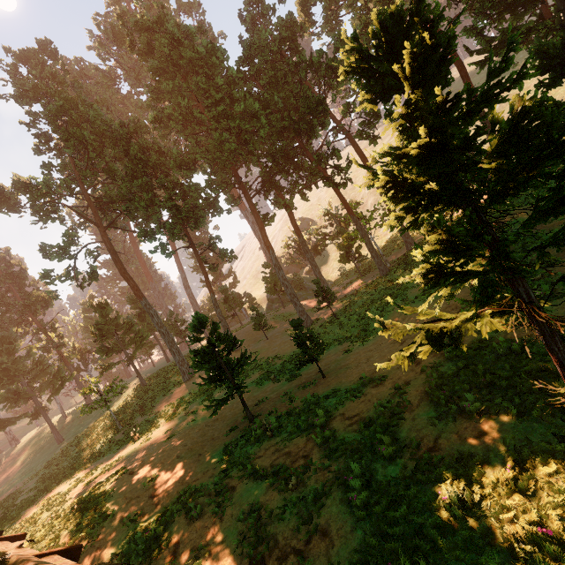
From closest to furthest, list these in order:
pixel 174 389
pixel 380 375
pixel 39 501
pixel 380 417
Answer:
1. pixel 380 417
2. pixel 380 375
3. pixel 39 501
4. pixel 174 389

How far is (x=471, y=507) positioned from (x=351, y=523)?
263 cm

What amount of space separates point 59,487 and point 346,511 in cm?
2316

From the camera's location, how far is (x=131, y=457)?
1736cm

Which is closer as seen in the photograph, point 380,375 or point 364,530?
point 364,530

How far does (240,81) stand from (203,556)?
28.8 metres

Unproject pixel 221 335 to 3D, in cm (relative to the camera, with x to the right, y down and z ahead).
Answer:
(-330, 283, 1520)

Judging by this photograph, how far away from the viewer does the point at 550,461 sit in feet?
17.6

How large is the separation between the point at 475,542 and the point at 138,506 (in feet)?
40.8

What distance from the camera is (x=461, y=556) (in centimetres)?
497

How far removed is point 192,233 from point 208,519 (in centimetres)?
4660

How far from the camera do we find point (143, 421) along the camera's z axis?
2422cm

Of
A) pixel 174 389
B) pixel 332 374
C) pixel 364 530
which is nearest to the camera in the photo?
pixel 364 530

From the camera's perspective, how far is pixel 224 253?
1219 inches

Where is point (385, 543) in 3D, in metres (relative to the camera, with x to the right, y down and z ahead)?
(2.12, 5.38, 5.83)

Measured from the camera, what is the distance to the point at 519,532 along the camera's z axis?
15.2 feet

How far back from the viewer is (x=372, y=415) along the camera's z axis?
959 cm

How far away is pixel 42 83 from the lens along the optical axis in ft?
89.7

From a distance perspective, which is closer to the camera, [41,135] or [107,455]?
[107,455]

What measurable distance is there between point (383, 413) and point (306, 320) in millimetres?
16340

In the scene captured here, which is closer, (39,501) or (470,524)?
(470,524)

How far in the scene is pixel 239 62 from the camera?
25.5 meters

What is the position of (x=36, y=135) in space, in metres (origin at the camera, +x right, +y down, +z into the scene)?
(-24.15, -14.44, 27.75)
